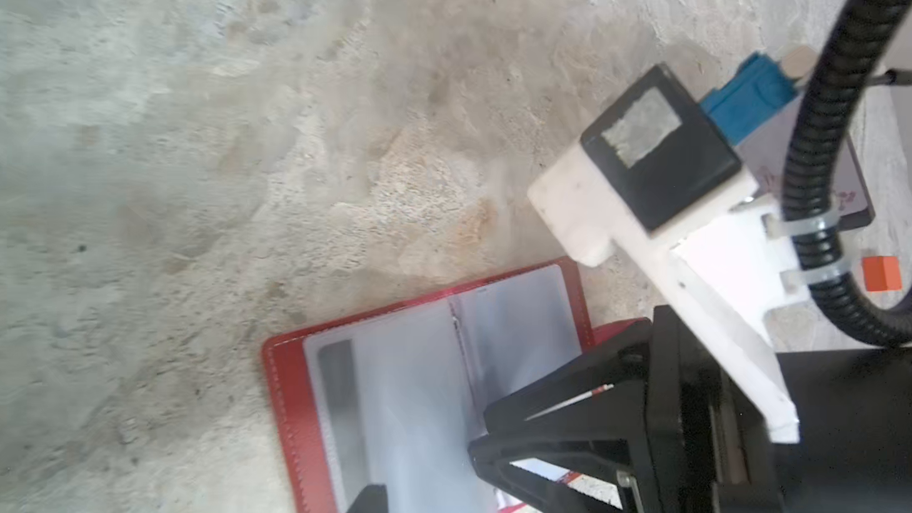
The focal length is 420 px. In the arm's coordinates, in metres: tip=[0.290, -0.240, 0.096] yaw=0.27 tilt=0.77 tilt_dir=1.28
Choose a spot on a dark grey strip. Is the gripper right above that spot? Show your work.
Dark grey strip: at (335, 405)
Where the gripper would land: (362, 431)
Error right in the picture ≈ -0.011 m
Error up in the picture ≈ 0.010 m
Picture right, in the arm's axes = (cos(yaw), sin(yaw)) = (cos(0.27), sin(0.27)) = (0.964, 0.267)
Picture up, in the arm's axes = (-sin(yaw), cos(yaw)) = (-0.267, 0.964)
Move = error right × picture right + error up × picture up = -0.011 × (0.964, 0.267) + 0.010 × (-0.267, 0.964) = (-0.013, 0.007) m
New position = tip + move = (0.290, -0.240) + (-0.013, 0.007) = (0.277, -0.233) m
Distance to move = √((-0.013)² + 0.007²) = 0.015 m
Lined up (within 0.02 m)? 0.015 < 0.02, so yes
